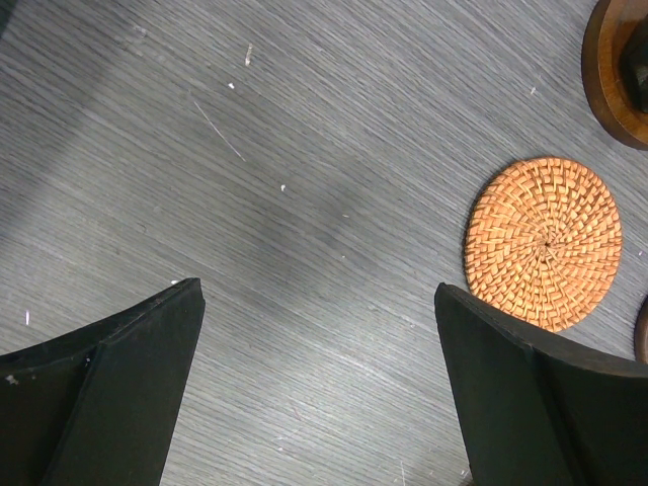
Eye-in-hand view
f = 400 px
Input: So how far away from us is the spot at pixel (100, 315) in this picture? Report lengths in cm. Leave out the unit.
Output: 19.4
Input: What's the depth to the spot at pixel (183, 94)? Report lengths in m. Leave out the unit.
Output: 0.191
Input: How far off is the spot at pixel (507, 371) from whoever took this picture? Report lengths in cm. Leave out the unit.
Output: 9.2
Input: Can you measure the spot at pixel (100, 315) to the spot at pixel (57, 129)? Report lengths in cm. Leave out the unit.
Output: 9.0
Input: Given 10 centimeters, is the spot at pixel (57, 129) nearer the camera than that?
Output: no
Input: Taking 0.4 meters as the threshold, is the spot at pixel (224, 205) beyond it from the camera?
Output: no
